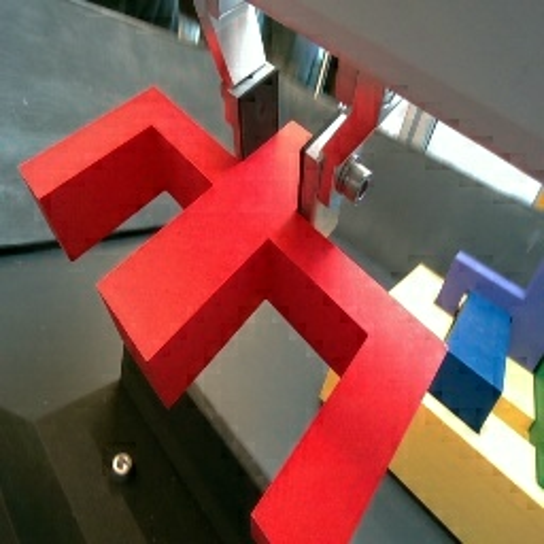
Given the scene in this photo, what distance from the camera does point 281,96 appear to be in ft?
1.98

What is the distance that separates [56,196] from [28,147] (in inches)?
8.41

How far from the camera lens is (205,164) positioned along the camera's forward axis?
5.41 inches

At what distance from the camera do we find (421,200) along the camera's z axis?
48.5 cm

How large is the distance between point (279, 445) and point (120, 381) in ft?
0.36

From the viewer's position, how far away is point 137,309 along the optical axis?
103mm

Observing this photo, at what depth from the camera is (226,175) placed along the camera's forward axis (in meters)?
0.13

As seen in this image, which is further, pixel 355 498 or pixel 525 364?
pixel 525 364

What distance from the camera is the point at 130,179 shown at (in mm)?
155

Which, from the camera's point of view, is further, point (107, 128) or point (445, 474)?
point (445, 474)

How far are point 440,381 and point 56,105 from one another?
38.2 centimetres

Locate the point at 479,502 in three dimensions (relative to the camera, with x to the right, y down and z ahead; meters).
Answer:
(0.133, 0.108, 0.205)

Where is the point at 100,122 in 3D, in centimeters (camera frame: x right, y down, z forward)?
(-7.5, -5.1, 14.9)

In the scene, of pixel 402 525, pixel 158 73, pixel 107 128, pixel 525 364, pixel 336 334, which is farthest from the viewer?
pixel 158 73

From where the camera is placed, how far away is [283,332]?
0.32 m

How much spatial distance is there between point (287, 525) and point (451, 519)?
0.20m

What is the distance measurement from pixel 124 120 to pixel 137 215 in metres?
0.22

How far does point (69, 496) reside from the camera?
16.0 cm

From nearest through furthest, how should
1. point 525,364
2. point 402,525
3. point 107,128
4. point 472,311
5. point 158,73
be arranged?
1. point 107,128
2. point 402,525
3. point 472,311
4. point 525,364
5. point 158,73

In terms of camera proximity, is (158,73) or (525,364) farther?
(158,73)

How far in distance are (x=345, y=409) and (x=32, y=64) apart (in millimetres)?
372

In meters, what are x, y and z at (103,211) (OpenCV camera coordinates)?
(-0.076, -0.021, 0.153)

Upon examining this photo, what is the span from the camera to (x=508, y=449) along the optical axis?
8.33 inches
